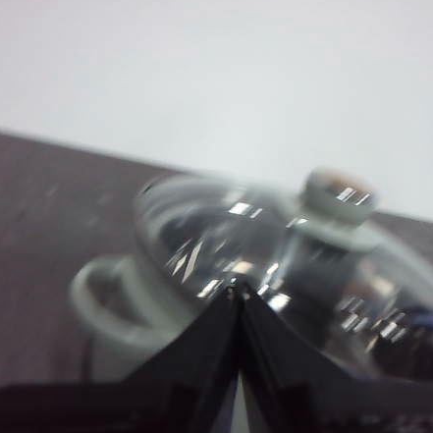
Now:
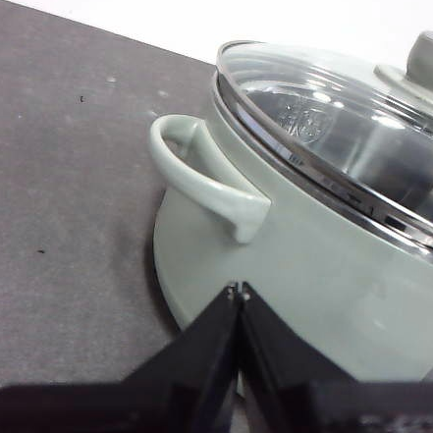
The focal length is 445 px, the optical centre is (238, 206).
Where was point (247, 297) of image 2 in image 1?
on the gripper
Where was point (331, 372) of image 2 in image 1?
on the gripper
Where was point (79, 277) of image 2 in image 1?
hidden
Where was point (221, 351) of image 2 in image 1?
on the gripper
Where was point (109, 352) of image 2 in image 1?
out of view
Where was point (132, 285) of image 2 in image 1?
hidden
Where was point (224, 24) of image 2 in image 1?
[160, 127]
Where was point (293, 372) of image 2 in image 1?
on the gripper
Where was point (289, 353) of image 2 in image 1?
on the gripper
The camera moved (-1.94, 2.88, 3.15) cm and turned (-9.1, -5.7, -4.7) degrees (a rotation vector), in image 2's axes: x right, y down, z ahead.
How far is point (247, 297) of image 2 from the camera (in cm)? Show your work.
In image 1: it moves with the camera, so can't triangulate
Estimated depth ≈ 11.7 cm
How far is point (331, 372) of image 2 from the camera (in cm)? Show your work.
In image 1: it moves with the camera, so can't triangulate
Estimated depth ≈ 8.2 cm
